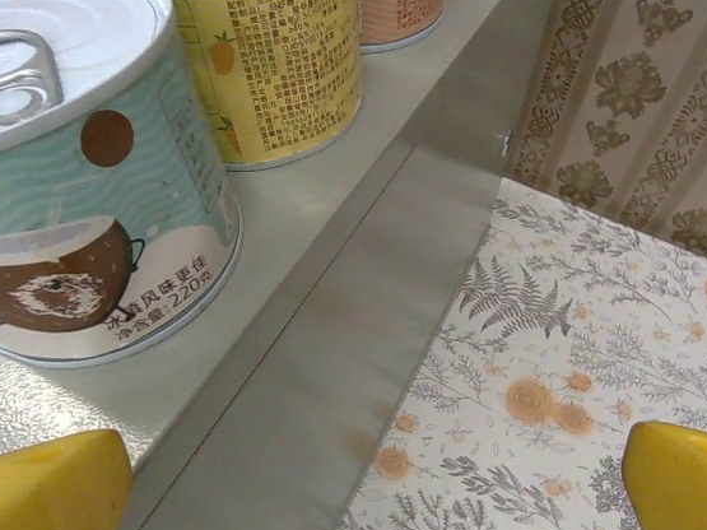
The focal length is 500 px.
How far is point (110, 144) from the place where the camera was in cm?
8.8

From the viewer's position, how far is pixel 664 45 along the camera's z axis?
0.452 m

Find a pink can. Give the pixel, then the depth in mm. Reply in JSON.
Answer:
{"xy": [399, 1], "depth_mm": 180}

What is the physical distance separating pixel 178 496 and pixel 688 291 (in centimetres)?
58.1

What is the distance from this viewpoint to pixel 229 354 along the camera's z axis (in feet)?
0.401

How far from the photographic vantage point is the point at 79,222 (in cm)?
9.1

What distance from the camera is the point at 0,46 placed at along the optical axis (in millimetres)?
91

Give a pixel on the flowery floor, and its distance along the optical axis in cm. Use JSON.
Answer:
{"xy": [596, 339], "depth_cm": 50.2}

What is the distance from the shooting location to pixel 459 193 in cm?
31.4

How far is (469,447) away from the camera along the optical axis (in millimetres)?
444

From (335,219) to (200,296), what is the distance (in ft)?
0.148

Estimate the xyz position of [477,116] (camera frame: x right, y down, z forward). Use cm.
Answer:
(6.8, -8.2, 27.0)

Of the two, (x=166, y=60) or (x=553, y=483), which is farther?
(x=553, y=483)

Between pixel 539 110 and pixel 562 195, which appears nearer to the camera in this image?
pixel 539 110

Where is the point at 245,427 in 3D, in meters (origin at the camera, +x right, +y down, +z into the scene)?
(-0.032, 0.048, 0.149)

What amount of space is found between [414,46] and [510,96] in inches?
6.96

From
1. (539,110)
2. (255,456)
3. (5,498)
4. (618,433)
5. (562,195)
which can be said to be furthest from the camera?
(562,195)

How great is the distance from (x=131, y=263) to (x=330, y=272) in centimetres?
6.9

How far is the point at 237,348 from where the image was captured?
0.124 metres
